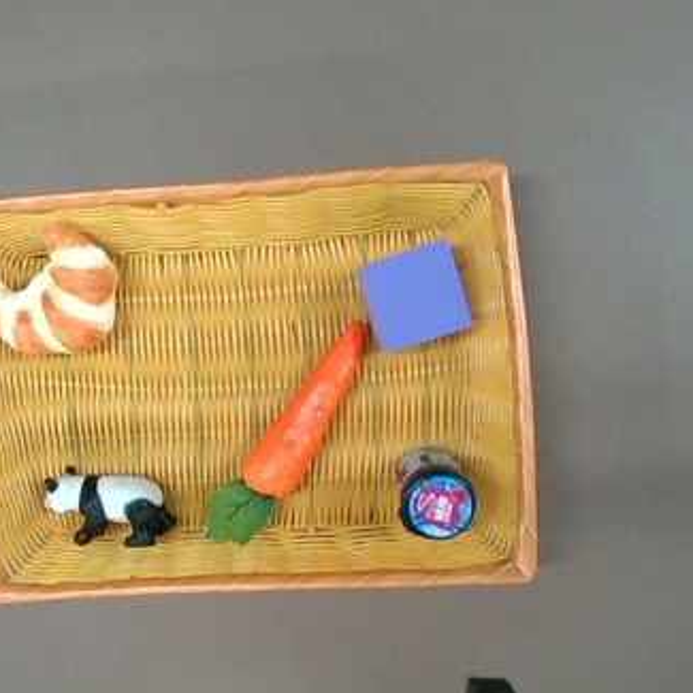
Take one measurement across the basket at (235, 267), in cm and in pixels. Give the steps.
Real span: about 28.1 cm
Edges: (222, 184), (251, 588)
Span in pixels = sqrt((251 - 222)^2 + (588 - 184)^2) = 405 px
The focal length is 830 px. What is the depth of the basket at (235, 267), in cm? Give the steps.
Distance from the camera = focal length * real span / span in pixels = 830 * 28.1 / 405 = 57.6 cm
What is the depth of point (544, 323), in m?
0.611
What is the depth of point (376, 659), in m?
0.649
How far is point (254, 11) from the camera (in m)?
0.602
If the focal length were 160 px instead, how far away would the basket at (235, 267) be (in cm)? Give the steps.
Distance from the camera = focal length * real span / span in pixels = 160 * 28.1 / 405 = 11.1 cm
